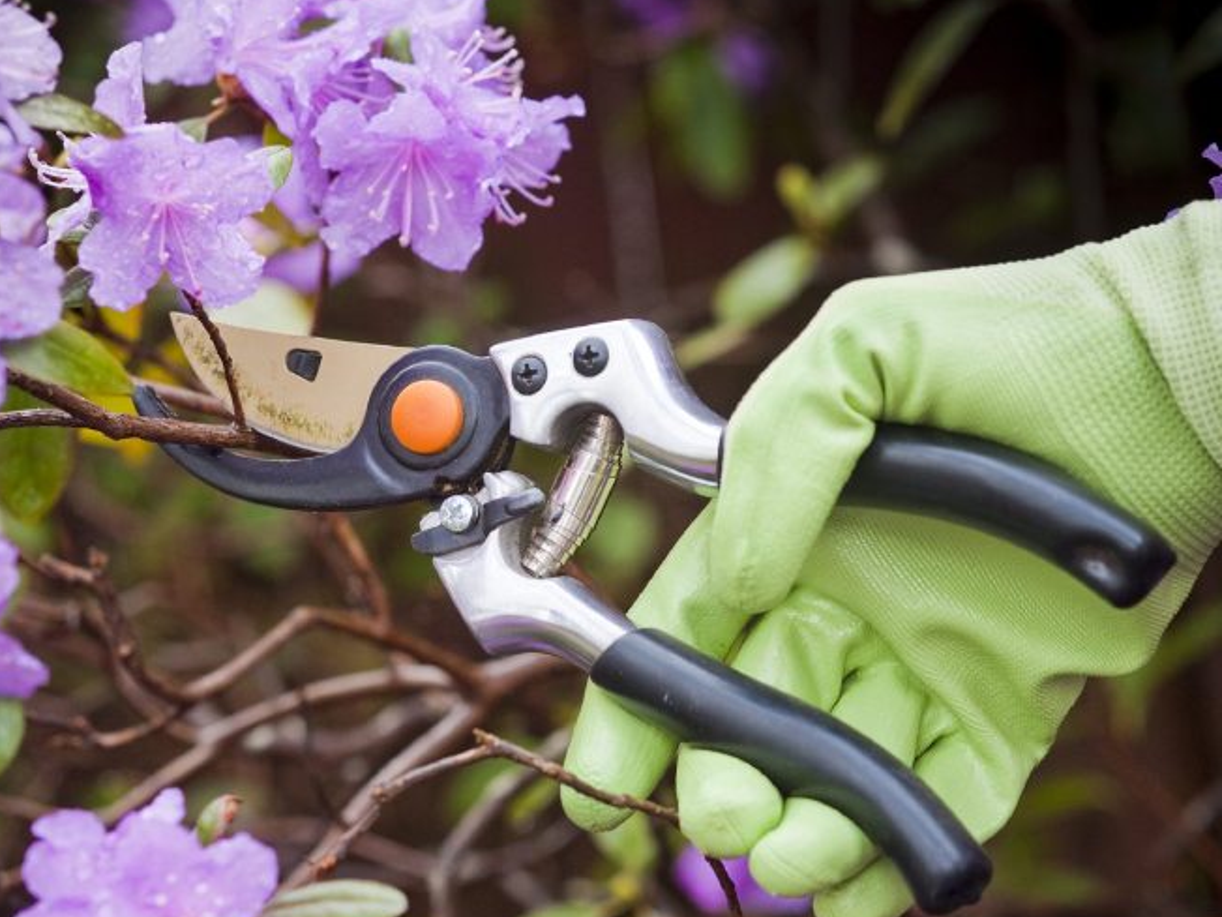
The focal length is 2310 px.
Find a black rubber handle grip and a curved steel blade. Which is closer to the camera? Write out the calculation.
Black rubber handle grip: pixel (801, 758), depth ≈ 44.8 cm
Curved steel blade: pixel (291, 379), depth ≈ 50.9 cm
Comparison: 44.8 < 50.9
Answer: black rubber handle grip
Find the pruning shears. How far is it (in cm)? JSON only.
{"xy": [538, 531], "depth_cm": 48.9}
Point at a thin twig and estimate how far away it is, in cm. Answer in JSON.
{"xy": [135, 424], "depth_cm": 48.1}
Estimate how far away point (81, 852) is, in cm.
48.7
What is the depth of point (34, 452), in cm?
56.8
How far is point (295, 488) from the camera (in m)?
0.497
